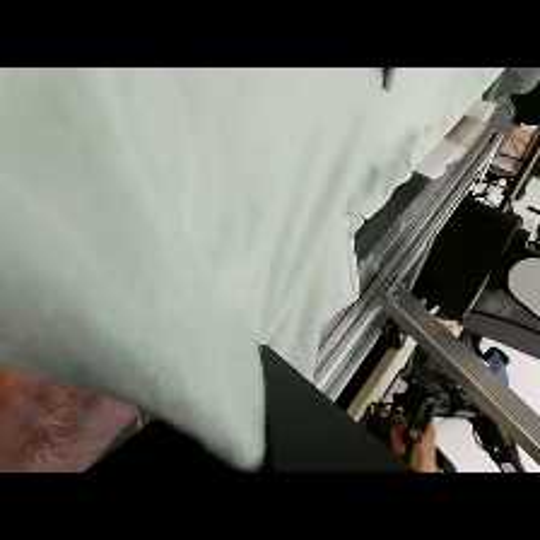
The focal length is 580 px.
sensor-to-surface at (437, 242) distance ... 716 mm
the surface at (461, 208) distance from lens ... 703 mm
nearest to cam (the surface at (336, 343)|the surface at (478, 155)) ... the surface at (336, 343)
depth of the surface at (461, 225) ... 695 mm
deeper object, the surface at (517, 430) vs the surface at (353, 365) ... the surface at (353, 365)
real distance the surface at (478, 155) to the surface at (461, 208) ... 100 mm
